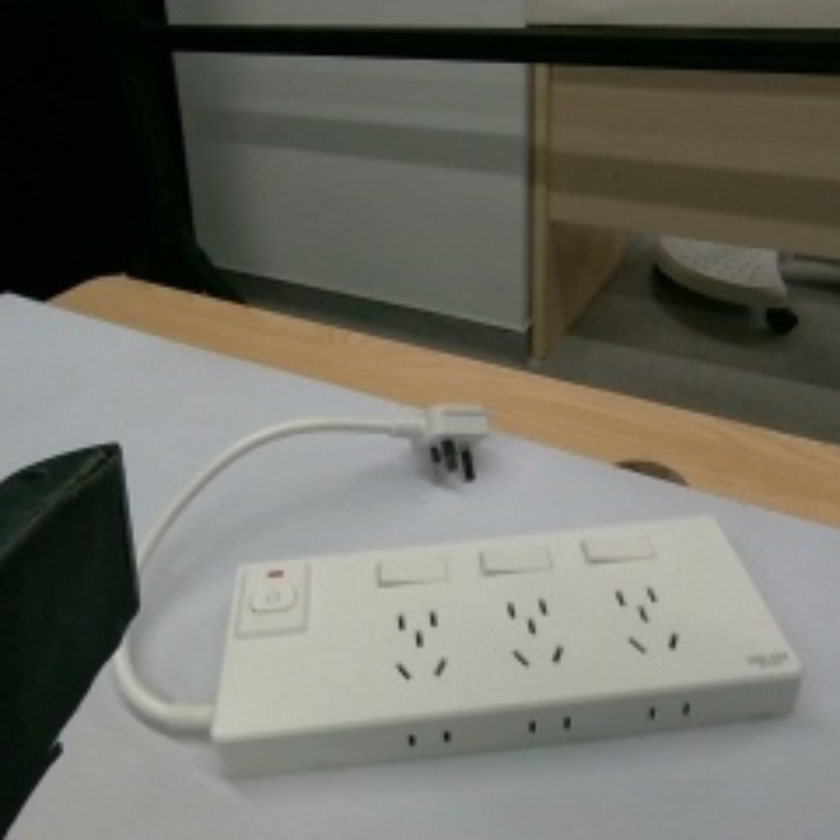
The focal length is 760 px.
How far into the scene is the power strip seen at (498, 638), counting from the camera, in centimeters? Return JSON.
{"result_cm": 29.1}
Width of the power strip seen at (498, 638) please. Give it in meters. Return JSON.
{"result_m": 0.085}
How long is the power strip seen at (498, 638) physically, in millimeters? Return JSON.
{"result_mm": 210}
